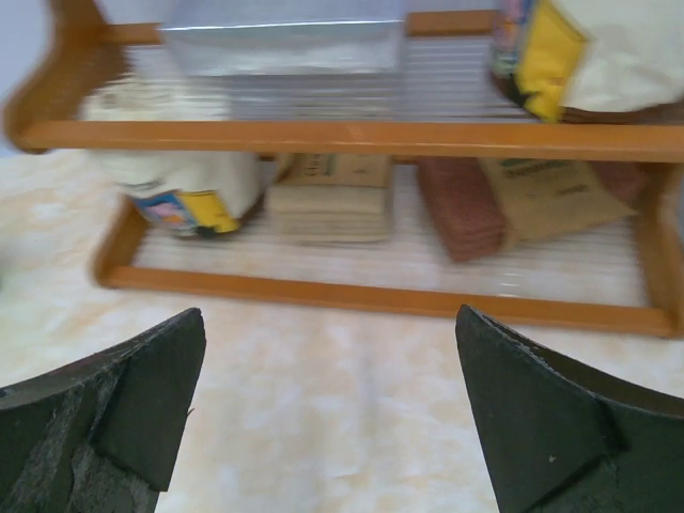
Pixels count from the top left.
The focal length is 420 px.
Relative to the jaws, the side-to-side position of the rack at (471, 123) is 0.083 metres to the right.
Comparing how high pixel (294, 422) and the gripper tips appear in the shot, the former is lower.
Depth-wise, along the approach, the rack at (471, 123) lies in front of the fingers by 0.144 metres.
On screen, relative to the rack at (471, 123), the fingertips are lower.
